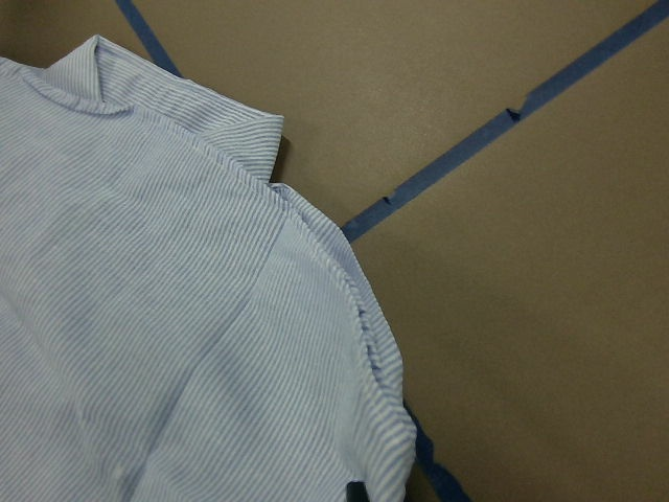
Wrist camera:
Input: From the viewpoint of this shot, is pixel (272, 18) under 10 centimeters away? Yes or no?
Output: No.
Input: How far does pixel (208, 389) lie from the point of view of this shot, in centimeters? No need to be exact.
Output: I'd estimate 21 centimeters.
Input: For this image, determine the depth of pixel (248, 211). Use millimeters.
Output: Depth: 231 millimeters.
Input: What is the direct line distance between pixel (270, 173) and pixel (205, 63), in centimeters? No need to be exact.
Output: Estimated: 10 centimeters.
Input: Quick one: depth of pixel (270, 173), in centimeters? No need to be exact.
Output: Maybe 25 centimeters.
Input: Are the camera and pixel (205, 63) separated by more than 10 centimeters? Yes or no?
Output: Yes.
